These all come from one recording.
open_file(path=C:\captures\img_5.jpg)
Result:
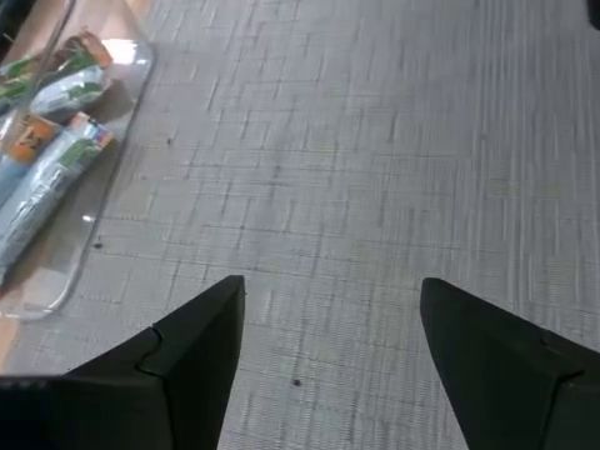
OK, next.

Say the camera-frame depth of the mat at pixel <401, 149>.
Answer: Around 9.5 in.
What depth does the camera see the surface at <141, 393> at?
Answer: Around 2.0 in.
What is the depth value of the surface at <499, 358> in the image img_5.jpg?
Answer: Around 2.8 in.
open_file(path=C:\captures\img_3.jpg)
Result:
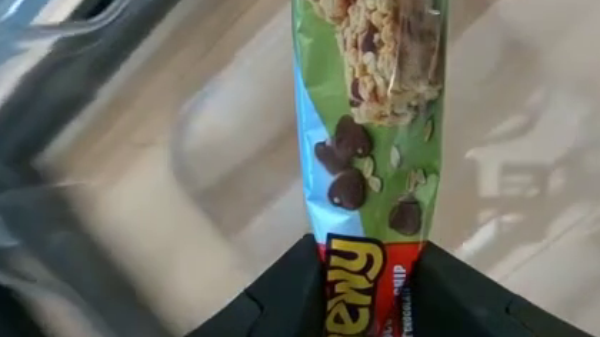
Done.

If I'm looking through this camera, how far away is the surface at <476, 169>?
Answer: Around 7.0 in.
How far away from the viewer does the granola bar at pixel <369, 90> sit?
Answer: Around 3.2 in.
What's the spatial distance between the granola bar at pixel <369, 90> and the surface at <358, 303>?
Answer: Around 1.6 in.
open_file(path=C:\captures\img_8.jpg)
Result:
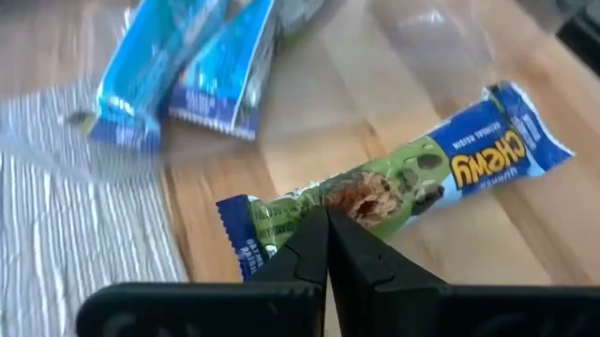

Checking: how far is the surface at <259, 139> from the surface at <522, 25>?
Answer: Around 6.3 in.
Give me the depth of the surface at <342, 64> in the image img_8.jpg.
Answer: Around 6.0 in.
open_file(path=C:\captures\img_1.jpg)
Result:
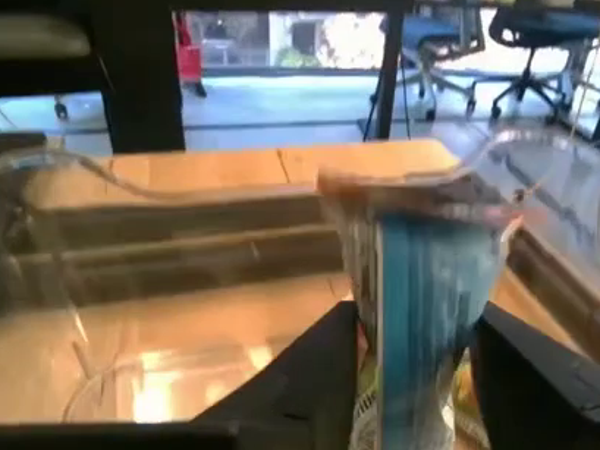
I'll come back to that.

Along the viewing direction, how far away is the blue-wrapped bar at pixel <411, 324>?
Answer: Around 3.4 in.
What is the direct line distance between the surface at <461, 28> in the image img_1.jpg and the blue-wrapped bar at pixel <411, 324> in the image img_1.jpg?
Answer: Around 124.0 in.
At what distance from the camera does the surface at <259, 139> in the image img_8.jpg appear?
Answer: Around 5.3 in.
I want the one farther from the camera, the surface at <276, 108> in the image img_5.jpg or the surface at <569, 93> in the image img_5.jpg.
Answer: The surface at <276, 108> in the image img_5.jpg.
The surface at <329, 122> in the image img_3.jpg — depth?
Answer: Around 3.3 in.
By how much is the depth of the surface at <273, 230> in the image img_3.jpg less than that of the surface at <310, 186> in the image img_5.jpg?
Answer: 1.9 in.
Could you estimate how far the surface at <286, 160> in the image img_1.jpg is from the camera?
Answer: Around 16.5 in.
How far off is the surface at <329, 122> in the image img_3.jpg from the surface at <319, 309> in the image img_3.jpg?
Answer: Around 1.4 in.
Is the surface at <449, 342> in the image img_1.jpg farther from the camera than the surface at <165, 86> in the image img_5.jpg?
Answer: No.
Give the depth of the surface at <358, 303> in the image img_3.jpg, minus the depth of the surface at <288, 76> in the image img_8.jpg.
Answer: -2.5 in.
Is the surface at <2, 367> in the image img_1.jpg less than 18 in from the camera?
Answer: Yes.
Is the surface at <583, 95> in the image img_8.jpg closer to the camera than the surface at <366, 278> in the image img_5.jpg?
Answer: Yes.
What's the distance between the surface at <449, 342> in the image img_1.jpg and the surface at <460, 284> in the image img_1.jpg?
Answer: Around 0.5 in.
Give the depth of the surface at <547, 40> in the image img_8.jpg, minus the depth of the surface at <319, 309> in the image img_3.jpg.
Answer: 3.1 in.
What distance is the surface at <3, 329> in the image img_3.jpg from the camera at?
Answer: Around 8.7 in.
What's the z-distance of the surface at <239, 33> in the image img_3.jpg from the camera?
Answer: Around 7.8 in.
